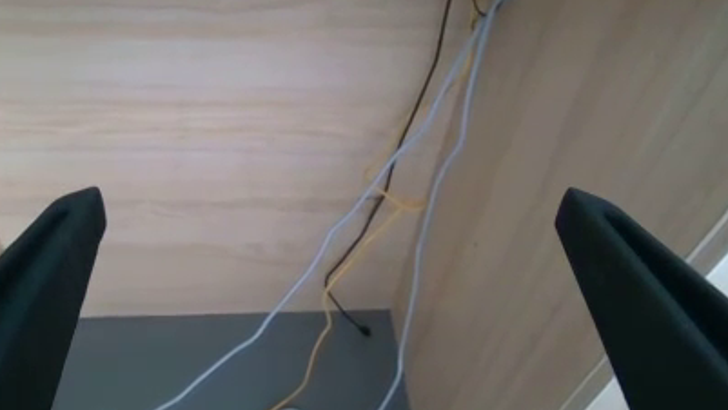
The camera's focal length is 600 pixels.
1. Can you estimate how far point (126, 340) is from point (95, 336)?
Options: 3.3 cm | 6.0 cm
6.0 cm
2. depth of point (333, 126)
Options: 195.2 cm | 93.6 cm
93.6 cm
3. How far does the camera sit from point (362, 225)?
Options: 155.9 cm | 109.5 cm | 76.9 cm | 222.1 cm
109.5 cm
